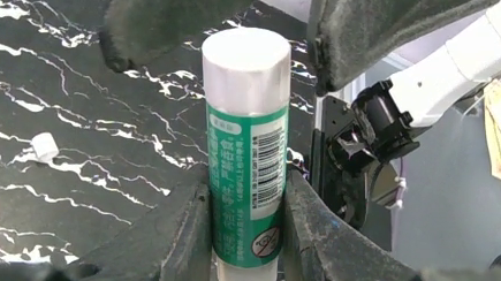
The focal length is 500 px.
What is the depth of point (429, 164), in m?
0.789
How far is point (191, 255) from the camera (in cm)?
9.3
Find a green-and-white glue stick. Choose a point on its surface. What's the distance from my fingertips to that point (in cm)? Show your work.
Where the fingertips would meet: at (246, 174), depth ≈ 14.9 cm
Green-and-white glue stick: at (245, 157), depth ≈ 11.3 cm
Ahead = object depth − fingertip depth = 11.3 − 14.9 = -3.6 cm
Right of the fingertips ≈ 0.0 cm
Down from the fingertips ≈ -0.8 cm
Total distance = √(ahead² + right² + down²) = √((-3.6)² + 0.0² + (-0.8)²) = 3.7 cm
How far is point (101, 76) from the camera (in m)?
0.578
